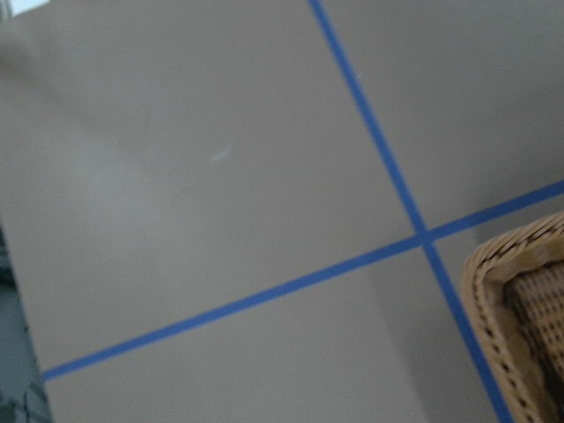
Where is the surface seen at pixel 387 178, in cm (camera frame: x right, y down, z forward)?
(9.3, -3.1, 36.3)

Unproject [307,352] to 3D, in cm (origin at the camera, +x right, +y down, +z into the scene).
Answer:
(2.2, 12.3, 35.9)

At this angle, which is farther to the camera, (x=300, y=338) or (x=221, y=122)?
(x=221, y=122)

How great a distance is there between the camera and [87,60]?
0.447 m

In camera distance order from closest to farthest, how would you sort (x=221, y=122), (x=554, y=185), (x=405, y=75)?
(x=554, y=185) → (x=405, y=75) → (x=221, y=122)

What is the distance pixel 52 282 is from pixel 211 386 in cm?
20.1

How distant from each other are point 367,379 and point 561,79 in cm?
30.1

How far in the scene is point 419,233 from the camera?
35.1cm

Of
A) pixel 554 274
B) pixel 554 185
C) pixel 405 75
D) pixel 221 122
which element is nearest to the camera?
pixel 554 274

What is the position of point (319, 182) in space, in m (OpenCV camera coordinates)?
(0.034, -0.028, 0.376)

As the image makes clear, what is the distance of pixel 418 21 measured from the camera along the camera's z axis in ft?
1.227

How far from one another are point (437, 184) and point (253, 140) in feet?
0.568

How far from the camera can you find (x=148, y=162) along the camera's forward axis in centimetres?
41.6

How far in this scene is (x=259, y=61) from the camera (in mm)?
403

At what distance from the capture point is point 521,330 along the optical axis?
0.310m

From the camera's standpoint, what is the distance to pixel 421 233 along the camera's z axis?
0.351 m

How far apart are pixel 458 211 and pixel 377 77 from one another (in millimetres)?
140

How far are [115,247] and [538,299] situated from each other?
0.379m

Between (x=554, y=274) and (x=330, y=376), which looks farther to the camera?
(x=330, y=376)

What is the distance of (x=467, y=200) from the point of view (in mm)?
346

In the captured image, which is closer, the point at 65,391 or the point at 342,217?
the point at 342,217

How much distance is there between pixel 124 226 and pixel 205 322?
0.419ft

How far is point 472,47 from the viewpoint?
1.183 ft
